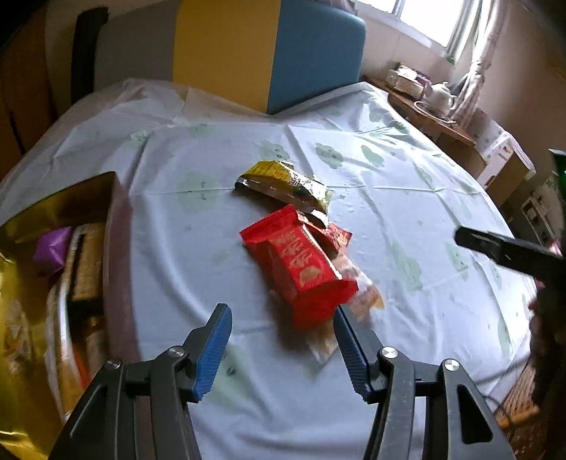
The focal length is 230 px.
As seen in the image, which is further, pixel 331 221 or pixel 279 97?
pixel 279 97

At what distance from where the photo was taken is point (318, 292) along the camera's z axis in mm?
169

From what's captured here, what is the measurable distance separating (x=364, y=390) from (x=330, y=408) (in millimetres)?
116

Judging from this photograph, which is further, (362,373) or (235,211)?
(235,211)

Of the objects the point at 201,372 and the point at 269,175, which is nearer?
the point at 201,372

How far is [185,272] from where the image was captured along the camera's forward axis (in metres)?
0.19

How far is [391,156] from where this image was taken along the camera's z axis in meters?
0.41

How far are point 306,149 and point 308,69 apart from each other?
2.082 feet

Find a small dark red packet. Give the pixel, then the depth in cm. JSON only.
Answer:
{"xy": [332, 234], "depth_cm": 23.1}

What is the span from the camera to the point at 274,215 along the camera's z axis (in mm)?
231

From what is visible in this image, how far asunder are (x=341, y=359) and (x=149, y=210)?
245 mm

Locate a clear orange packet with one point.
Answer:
(360,291)

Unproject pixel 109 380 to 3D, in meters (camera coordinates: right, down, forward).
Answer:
(-0.061, 0.051, 0.047)

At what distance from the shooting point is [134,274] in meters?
0.17

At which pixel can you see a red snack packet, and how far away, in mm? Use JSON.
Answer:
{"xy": [302, 270], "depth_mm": 181}

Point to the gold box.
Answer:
(26,218)

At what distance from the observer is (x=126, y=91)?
20.14 inches

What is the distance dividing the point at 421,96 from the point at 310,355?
1.28 metres

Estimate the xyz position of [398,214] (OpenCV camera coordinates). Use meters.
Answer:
(0.168, -0.025, 0.300)

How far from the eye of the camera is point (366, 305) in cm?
17.6

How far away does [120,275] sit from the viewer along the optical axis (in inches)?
5.65

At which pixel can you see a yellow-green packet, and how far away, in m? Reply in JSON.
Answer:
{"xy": [287, 184], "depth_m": 0.249}
